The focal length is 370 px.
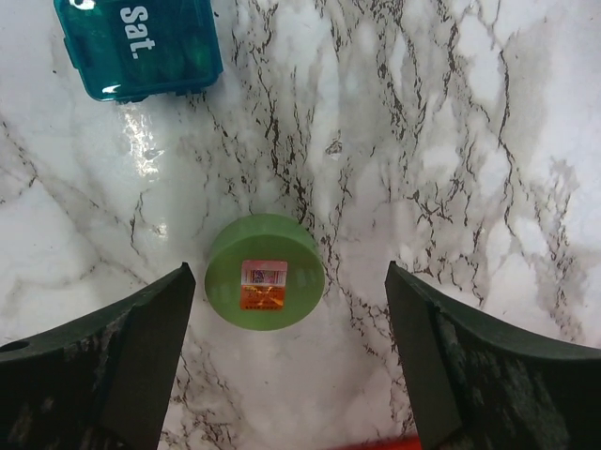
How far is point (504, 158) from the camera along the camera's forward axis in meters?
0.157

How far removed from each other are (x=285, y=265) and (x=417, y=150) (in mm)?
71

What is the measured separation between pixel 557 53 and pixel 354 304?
0.441ft

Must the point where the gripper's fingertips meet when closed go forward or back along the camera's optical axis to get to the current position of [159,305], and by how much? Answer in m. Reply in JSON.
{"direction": "back", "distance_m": 0.039}

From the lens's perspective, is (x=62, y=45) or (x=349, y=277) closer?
(x=62, y=45)

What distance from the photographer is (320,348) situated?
0.195 metres

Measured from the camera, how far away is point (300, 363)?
0.651 feet

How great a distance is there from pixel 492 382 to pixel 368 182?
0.332 feet

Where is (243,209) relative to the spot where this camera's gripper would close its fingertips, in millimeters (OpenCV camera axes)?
(-19, -27, 5)

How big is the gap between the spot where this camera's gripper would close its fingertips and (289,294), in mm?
10

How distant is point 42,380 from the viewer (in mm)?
61

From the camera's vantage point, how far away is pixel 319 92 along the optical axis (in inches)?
5.34

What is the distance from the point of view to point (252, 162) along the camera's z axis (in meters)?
0.145

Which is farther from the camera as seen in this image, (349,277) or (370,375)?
(370,375)

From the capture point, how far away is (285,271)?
148mm

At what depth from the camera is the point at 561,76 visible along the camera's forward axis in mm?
143

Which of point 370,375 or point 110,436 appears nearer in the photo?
point 110,436

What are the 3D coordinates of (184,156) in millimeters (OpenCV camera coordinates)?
(-45, -27, 140)

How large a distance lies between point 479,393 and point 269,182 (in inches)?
4.14

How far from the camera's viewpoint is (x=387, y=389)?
0.217m

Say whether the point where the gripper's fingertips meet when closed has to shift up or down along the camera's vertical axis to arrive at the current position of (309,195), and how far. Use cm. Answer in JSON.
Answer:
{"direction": "up", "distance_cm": 3.3}

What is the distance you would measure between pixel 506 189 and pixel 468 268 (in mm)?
43

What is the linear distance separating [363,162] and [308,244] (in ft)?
0.132

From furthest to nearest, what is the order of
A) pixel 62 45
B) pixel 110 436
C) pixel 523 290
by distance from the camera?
1. pixel 523 290
2. pixel 62 45
3. pixel 110 436

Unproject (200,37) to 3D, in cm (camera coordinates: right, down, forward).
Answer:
(-2.9, -5.3, 10.2)

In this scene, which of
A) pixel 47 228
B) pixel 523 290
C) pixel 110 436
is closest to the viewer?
pixel 110 436

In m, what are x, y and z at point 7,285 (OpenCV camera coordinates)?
(-0.127, 0.025, 0.157)
